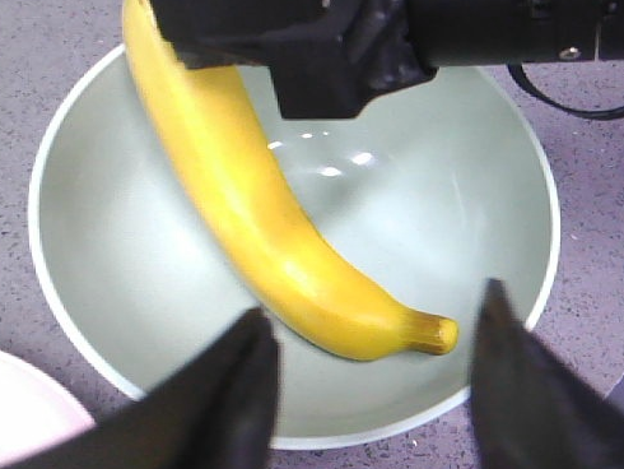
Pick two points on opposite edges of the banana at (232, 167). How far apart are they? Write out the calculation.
Real size ≈ 16.1 cm
Endpoints: (124, 42), (393, 352)
Apparent size = √((393 - 124)² + (352 - 42)²) = 410 px
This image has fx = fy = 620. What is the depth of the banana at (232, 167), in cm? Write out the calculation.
Depth = focal length × real size / apparent size = 620 × 16.1 / 410 = 24.3 cm
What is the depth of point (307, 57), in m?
0.15
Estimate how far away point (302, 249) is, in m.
0.26
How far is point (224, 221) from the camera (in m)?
0.25
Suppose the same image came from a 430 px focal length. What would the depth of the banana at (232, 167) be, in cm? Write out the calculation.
Depth = focal length × real size / apparent size = 430 × 16.1 / 410 = 16.9 cm
